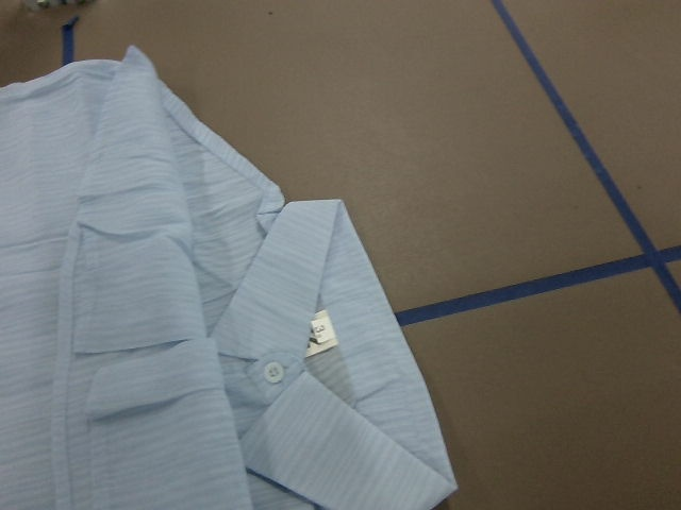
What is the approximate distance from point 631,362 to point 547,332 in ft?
0.173

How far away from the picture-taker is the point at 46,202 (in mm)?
361

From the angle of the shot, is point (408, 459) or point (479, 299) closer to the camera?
point (408, 459)

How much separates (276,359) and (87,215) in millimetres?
176

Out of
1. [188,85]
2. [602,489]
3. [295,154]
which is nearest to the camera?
[602,489]

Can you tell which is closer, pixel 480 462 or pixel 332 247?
pixel 480 462

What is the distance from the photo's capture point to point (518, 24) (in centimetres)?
45.7

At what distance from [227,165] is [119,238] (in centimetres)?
9.5

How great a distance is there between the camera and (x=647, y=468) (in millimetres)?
276

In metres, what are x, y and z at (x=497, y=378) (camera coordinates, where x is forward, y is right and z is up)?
(0.299, 0.095, -0.076)

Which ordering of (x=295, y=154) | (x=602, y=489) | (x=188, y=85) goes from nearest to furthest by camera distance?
(x=602, y=489), (x=295, y=154), (x=188, y=85)

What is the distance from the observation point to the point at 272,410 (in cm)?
28.8

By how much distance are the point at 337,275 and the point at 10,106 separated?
0.315m

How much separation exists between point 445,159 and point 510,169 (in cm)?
5.0

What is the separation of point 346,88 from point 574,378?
28.2 centimetres

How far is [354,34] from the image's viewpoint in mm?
450

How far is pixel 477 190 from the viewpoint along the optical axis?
367 mm

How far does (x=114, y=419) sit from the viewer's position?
28.5 cm

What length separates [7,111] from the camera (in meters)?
0.405

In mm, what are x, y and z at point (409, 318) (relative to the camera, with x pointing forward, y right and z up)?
(318, 43, -42)

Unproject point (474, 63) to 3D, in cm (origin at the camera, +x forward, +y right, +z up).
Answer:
(43.2, 11.6, 16.7)

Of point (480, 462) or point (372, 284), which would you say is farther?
point (372, 284)

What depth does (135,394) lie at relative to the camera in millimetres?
288
